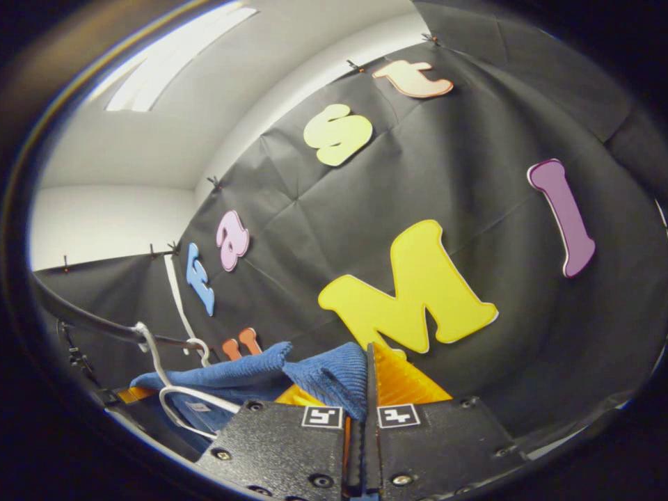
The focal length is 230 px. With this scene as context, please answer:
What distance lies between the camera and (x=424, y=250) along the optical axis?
0.432m

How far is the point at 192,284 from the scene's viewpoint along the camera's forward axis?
3.018ft

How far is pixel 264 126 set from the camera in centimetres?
126.1

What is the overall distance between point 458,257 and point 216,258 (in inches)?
33.50

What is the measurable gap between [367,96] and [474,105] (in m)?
0.346

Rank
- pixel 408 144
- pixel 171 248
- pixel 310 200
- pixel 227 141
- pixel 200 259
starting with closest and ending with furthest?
pixel 408 144, pixel 310 200, pixel 200 259, pixel 171 248, pixel 227 141

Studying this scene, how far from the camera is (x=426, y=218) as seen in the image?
0.435 metres

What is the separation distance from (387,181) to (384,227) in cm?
12.7

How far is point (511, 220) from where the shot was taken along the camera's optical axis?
339 mm

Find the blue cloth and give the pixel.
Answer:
[276,376]

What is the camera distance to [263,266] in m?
0.678

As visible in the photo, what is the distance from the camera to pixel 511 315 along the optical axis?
327mm

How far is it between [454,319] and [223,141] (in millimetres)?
2128

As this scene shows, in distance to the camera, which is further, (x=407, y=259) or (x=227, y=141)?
(x=227, y=141)

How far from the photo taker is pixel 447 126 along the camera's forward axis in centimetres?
41.5

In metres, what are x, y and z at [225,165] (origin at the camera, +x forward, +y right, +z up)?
(1.465, -0.852, 0.732)

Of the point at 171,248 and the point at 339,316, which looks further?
the point at 171,248

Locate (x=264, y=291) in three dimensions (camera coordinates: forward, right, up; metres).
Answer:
(0.670, -0.223, -0.143)
